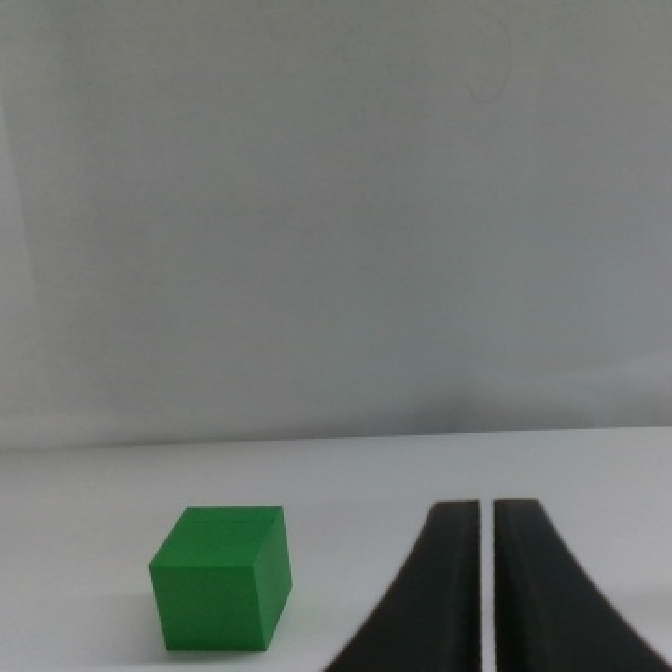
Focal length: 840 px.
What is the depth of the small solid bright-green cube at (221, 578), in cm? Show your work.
Physical span ≈ 6.9 cm
Endpoints: (152, 578), (290, 578)
Span in pixels = 290 - 152 = 138 px
Distance from the camera = focal length · physical span / span in pixels = 840 · 6.9 / 138 = 42.0 cm
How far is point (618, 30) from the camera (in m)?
0.536
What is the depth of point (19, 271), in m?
0.564
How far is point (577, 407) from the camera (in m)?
0.629
